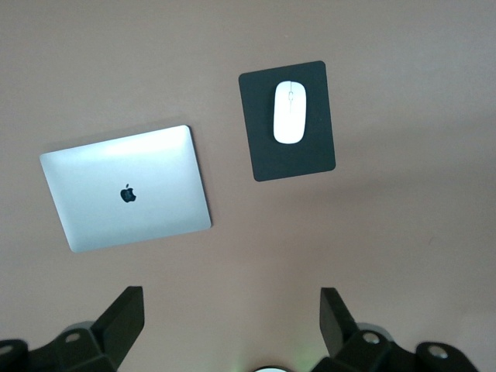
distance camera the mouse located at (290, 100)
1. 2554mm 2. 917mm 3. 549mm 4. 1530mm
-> 3
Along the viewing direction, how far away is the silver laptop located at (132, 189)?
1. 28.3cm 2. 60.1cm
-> 2
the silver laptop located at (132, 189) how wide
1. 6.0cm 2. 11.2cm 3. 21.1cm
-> 3
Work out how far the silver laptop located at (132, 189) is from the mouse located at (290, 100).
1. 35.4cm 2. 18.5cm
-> 1
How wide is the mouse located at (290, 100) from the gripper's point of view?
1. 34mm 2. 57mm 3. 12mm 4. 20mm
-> 2
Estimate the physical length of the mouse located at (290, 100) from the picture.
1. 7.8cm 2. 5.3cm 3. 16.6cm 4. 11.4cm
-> 4
